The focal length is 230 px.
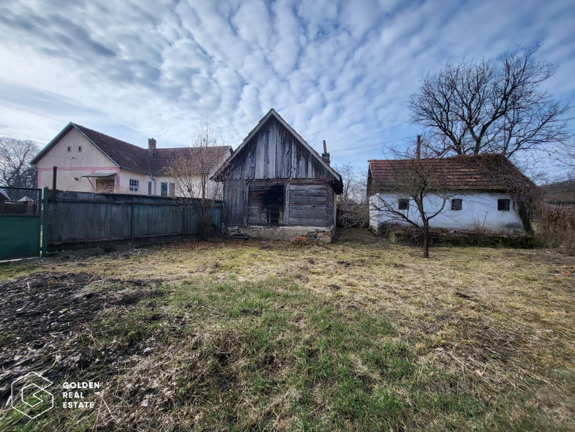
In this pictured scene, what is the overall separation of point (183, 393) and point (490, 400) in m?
2.65

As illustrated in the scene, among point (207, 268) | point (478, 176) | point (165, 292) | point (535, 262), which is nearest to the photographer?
point (165, 292)

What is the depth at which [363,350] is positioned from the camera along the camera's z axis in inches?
103

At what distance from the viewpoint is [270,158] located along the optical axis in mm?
11078

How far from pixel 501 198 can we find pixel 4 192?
20.2 metres

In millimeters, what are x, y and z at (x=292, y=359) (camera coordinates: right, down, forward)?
(51, 1518, 2455)

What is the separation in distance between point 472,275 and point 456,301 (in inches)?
93.3

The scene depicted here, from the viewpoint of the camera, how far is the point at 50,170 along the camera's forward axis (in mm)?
19156

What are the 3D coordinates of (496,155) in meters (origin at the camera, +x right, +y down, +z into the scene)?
(12.43, -3.61, 13.79)

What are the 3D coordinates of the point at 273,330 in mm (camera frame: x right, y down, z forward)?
(-174, 1443, 2934)

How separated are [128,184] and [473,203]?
24.1 metres

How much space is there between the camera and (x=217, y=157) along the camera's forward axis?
65.4 ft

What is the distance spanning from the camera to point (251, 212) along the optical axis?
37.8 feet

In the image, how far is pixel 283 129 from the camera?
1089 cm

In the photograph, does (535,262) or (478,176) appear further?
(478,176)

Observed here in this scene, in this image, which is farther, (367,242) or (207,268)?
(367,242)

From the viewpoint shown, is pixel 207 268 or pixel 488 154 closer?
pixel 207 268

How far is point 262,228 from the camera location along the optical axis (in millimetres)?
11297

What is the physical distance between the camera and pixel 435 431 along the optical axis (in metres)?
1.72

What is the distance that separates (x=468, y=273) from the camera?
601 centimetres

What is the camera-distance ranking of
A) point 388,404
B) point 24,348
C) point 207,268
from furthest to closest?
1. point 207,268
2. point 24,348
3. point 388,404

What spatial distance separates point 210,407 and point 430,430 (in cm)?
170

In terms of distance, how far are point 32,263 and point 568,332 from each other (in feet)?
34.6
